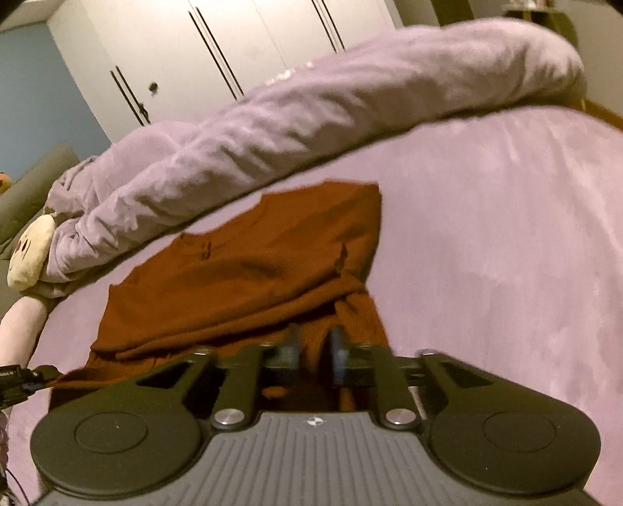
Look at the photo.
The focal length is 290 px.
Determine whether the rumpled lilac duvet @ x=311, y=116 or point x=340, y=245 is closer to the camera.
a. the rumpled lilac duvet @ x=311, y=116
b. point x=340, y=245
b
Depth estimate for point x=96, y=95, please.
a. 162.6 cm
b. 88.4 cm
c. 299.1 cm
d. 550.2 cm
a
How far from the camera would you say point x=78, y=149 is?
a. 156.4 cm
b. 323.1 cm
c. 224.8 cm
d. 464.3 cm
a
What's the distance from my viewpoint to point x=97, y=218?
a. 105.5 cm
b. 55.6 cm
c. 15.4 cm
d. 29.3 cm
b
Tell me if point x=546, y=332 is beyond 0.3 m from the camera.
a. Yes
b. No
b
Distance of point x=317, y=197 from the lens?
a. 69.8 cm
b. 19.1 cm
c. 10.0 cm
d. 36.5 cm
d
